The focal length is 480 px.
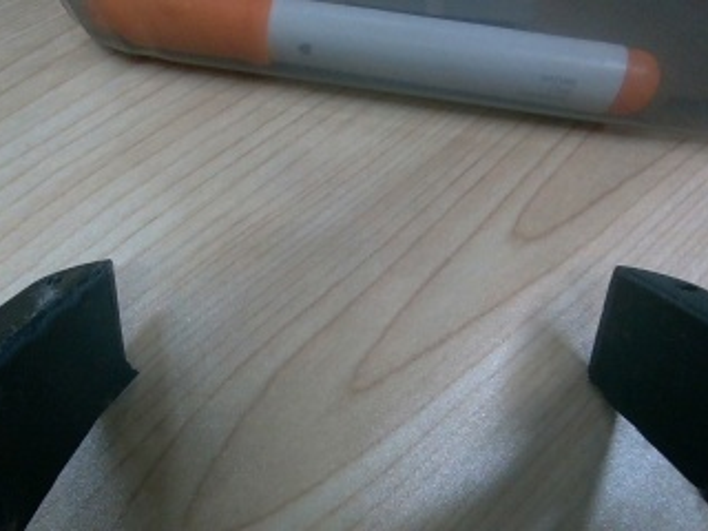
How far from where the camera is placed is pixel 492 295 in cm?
10.8

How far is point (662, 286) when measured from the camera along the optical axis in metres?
0.07

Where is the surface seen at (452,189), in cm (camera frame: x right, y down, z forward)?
(2.3, -1.8, 11.9)

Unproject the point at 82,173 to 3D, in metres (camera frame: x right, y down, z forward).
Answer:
(-0.066, -0.022, 0.111)

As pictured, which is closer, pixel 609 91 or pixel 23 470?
pixel 23 470

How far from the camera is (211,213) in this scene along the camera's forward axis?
110mm

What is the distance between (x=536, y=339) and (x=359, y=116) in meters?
0.07

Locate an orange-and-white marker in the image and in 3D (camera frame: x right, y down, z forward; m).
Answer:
(419, 47), at (0.015, -0.051, 0.113)

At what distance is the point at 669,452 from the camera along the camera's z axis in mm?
75

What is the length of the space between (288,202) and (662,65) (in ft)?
0.30

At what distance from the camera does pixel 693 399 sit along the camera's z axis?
7.0 centimetres

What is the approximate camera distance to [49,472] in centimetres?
6.3

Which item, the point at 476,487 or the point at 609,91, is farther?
the point at 609,91

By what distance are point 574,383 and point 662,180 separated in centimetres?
6.1

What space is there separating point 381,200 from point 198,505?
0.07m

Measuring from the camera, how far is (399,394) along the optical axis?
9.7cm

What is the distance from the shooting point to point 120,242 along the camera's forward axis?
0.10m
